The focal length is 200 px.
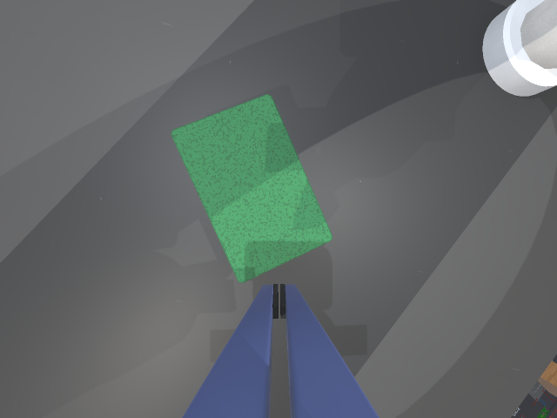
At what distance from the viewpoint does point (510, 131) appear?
0.684 ft

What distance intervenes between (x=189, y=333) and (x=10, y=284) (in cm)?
13.9

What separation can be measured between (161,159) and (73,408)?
209mm

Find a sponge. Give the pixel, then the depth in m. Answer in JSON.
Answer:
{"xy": [252, 186], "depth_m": 0.143}

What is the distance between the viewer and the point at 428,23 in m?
0.20

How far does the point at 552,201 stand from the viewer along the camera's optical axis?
8.44 inches

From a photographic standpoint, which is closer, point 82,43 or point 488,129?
point 82,43

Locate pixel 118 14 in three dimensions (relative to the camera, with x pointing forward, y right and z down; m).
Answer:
(0.168, -0.131, -0.160)

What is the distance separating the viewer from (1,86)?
0.16 m

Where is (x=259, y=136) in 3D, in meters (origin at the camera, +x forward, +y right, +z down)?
(0.144, -0.013, -0.051)

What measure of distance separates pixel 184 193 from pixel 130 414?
0.603ft

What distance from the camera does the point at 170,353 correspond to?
0.17 metres

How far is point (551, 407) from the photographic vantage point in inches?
51.22

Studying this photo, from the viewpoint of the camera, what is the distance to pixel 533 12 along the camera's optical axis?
18.2 centimetres

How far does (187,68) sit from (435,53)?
9.21 inches

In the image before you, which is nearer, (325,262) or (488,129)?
(325,262)

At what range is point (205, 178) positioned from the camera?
139 mm
